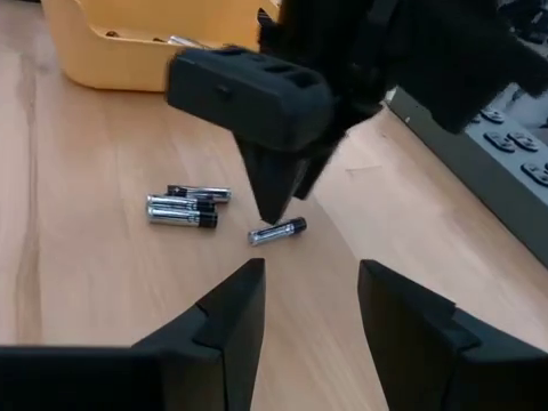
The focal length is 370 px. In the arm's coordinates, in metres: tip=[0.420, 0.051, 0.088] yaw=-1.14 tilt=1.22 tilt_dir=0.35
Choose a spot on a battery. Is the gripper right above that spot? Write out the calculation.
Battery: pixel (291, 227)
Spot straight below the gripper: (261, 400)
Gap right in the image ≈ 0.014 m
Gap up in the image ≈ 0.108 m
Image right, in the arm's axes = (cos(yaw), sin(yaw)) = (cos(-1.14), sin(-1.14)) = (0.418, -0.909)
Image up, in the arm's axes = (-sin(yaw), cos(yaw)) = (0.909, 0.418)
Move = gap right · image right + gap up · image up = 0.014 · (0.418, -0.909) + 0.108 · (0.909, 0.418) = (0.104, 0.032) m
Goal = tip + move = (0.420, 0.051) + (0.104, 0.032) = (0.524, 0.083) m
Length of the move = √(0.104² + 0.032²) = 0.109 m
Lined up (within 0.02 m)? 0.109 ≥ 0.02, so no
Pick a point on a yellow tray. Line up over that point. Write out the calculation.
Yellow tray: pixel (106, 62)
Spot straight below the gripper: (261, 400)
Gap right in the image ≈ -0.141 m
Gap up in the image ≈ 0.224 m
Image right, in the arm's axes = (cos(yaw), sin(yaw)) = (cos(-1.14), sin(-1.14)) = (0.418, -0.909)
Image up, in the arm's axes = (-sin(yaw), cos(yaw)) = (0.909, 0.418)
Move = gap right · image right + gap up · image up = -0.141 · (0.418, -0.909) + 0.224 · (0.909, 0.418) = (0.145, 0.222) m
Goal = tip + move = (0.420, 0.051) + (0.145, 0.222) = (0.565, 0.273) m
Length of the move = √(0.145² + 0.222²) = 0.265 m
Lined up before moving (within 0.02 m)? 0.265 ≥ 0.02, so no
